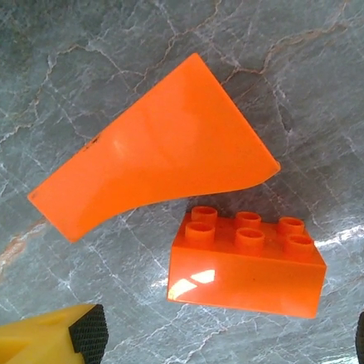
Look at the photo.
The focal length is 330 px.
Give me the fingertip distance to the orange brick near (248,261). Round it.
2 centimetres
